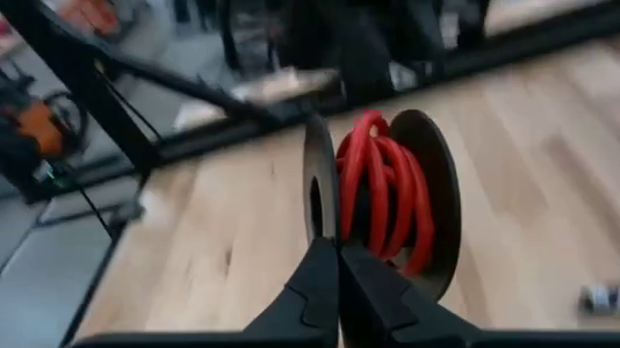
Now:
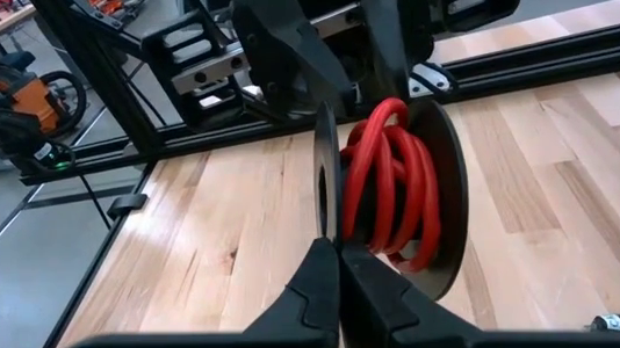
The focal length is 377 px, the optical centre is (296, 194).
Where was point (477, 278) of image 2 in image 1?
[468, 265]
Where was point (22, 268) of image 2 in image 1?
[39, 287]
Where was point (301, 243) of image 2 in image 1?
[297, 243]
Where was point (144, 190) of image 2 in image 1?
[140, 201]
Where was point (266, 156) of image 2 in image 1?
[256, 157]
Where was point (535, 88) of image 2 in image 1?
[517, 62]
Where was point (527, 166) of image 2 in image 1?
[513, 146]
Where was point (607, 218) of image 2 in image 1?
[594, 192]
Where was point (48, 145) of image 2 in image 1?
[46, 164]
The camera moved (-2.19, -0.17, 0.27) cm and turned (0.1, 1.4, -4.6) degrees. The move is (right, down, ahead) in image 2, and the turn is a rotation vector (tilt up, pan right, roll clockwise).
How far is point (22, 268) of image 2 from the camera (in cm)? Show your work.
In image 1: (39, 287)
Lens distortion: small
Without the rotation = (39, 287) rotated by (-0.1, -1.4, 4.6) degrees = (18, 268)
Shift in x = 18 - 22 = -4 px, too small to triangulate
Estimated depth ≈ 186.1 cm
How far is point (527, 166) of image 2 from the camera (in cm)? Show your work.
In image 1: (513, 146)
Lens distortion: small
Without the rotation = (513, 146) rotated by (-0.1, -1.4, 4.6) degrees = (504, 164)
Shift in x = 504 - 527 = -23 px
Pixels from centre = 504 - 296 = 208 px
Depth = (focal length * move right - pixels from centre * move ahead) / shift = (377 * (-2.19) - 208 * 0.27) / (-23) = (-825.63 - 56.16) / (-23) = -881.79 / (-23) = 38.3 cm
